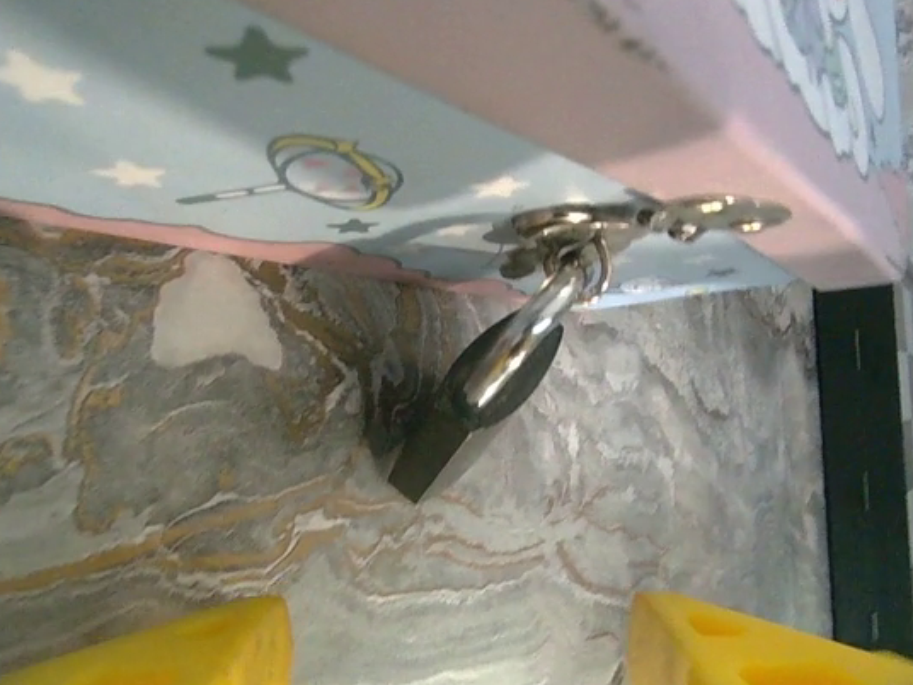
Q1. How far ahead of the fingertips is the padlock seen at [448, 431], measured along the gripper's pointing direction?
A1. 2.5 cm

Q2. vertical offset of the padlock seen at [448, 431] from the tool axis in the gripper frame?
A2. up 1.7 cm

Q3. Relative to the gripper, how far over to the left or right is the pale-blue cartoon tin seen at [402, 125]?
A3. left 0.5 cm

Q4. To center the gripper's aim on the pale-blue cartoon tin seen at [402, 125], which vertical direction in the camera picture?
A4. up

